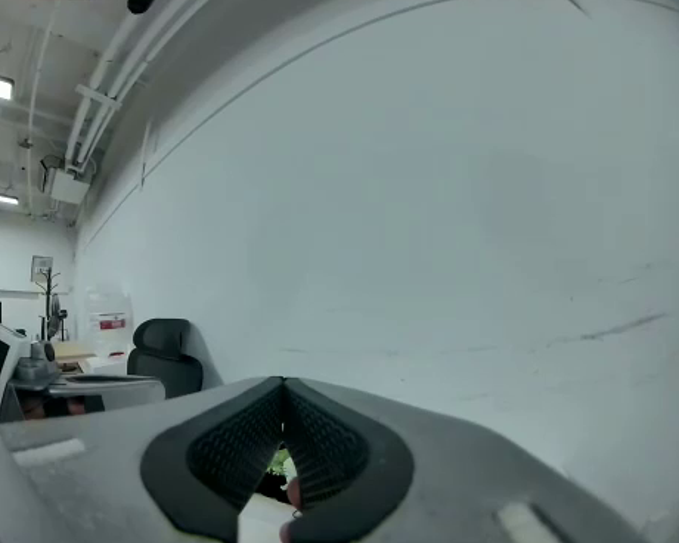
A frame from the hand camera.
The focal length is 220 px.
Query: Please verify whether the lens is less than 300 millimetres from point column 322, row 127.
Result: No
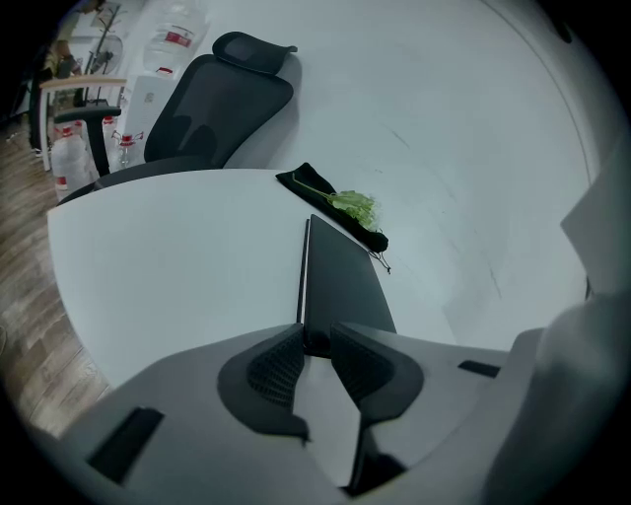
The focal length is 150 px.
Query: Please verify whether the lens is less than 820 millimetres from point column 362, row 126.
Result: Yes
